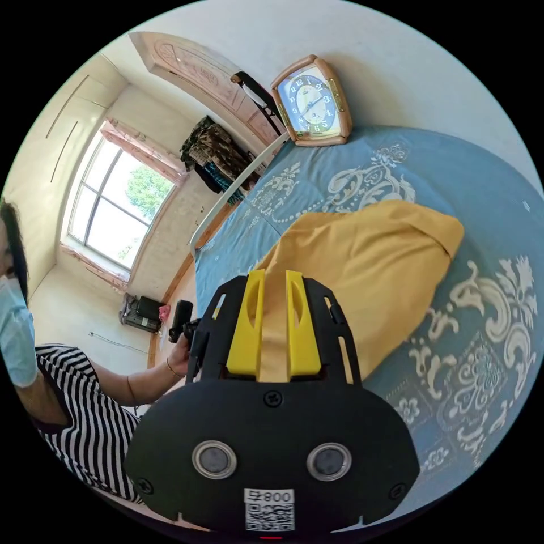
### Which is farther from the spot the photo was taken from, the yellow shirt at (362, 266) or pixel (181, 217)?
pixel (181, 217)

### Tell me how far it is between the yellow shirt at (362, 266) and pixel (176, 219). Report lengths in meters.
3.23 m

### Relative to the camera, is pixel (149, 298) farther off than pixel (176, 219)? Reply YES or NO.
YES

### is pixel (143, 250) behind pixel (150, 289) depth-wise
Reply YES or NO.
NO

